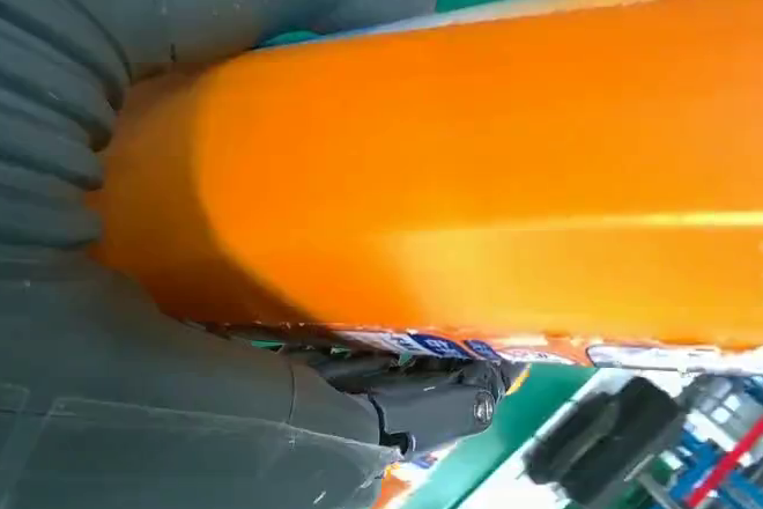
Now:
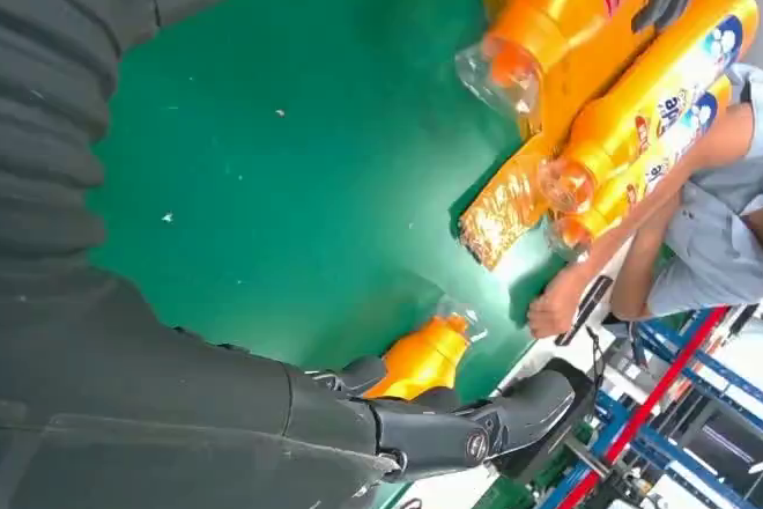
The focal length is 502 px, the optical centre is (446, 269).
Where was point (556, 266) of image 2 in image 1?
hidden
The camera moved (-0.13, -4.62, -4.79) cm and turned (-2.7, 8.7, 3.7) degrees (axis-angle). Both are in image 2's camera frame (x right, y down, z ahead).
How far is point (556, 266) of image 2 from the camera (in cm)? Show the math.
Same point in image 1: hidden, so can't triangulate
Depth: about 75.2 cm
